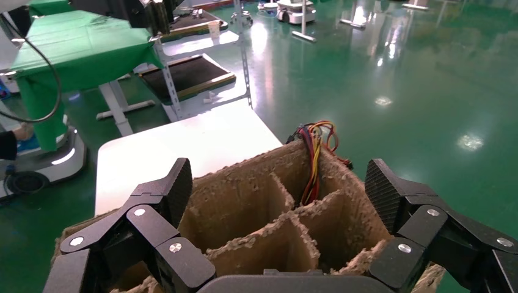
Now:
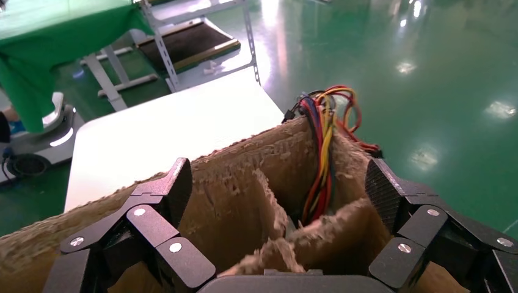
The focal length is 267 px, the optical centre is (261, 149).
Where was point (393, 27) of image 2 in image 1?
[371, 66]
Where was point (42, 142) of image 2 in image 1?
[44, 161]
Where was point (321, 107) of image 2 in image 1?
[312, 134]
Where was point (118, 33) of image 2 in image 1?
[132, 66]
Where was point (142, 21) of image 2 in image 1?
[155, 57]
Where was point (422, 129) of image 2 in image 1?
[396, 156]
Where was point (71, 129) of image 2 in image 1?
[73, 149]
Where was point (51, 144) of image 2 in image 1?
[53, 163]
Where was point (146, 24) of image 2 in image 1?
[157, 59]
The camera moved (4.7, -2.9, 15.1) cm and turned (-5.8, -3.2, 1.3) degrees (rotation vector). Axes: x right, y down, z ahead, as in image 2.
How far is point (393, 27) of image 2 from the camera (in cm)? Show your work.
Match in image 1: (371, 66)
Lens distortion: small
Without the rotation = (371, 66) rotated by (5.8, 3.2, -1.3) degrees = (391, 30)
Parallax in y = 30 - 27 = 3 px, too small to triangulate
Depth by eye ≈ 256.3 cm
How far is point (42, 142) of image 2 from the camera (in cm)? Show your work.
Match in image 1: (44, 161)
Lens distortion: small
Without the rotation = (44, 161) rotated by (5.8, 3.2, -1.3) degrees = (68, 139)
Parallax in x = 68 - 42 = 26 px
Pixels from centre = 68 - 261 = -193 px
Depth = (focal length * move right - pixels from centre * move ahead) / parallax = (267 * 4.7 - (-193) * 15.1) / 26 = (1254.9 - (-2914.3)) / 26 = 4169.2 / 26 = 160.4 cm
